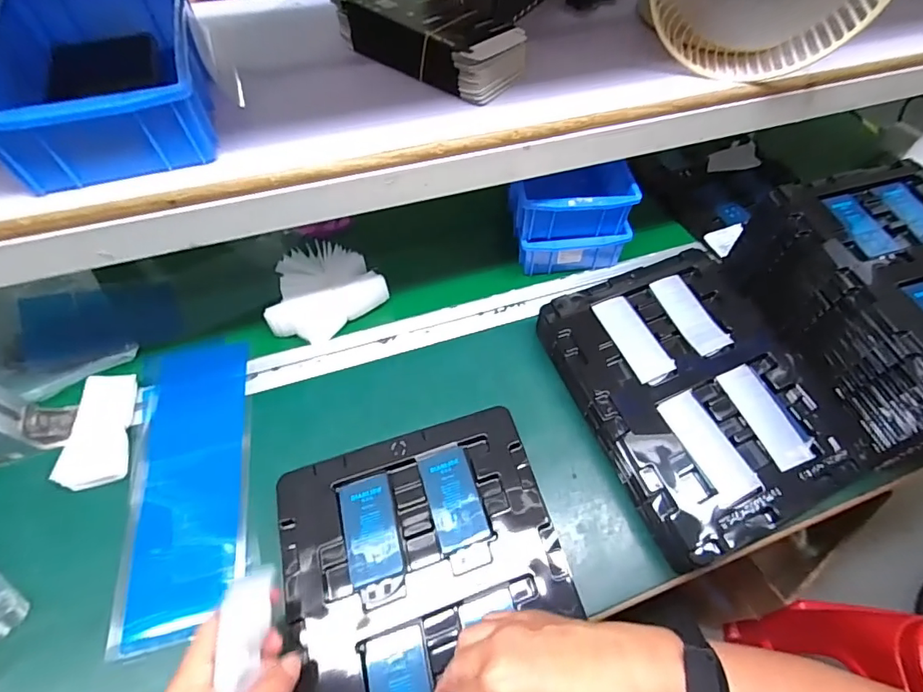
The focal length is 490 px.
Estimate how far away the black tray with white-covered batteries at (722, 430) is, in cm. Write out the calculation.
Edge pixels: (631, 270), (781, 529)
Physical size: about 30.7 cm
Size in pixels = sqrt((781 - 631)^2 + (529 - 270)^2) = 299 px
Depth = focal length * physical size / size in pixels = 490 * 30.7 / 299 = 50.3 cm
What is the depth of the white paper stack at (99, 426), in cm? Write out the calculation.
Edge pixels: (126, 375), (82, 491)
Physical size: about 11.7 cm
Size in pixels = sqrt((126 - 82)^2 + (491 - 375)^2) = 124 px
Depth = focal length * physical size / size in pixels = 490 * 11.7 / 124 = 46.2 cm
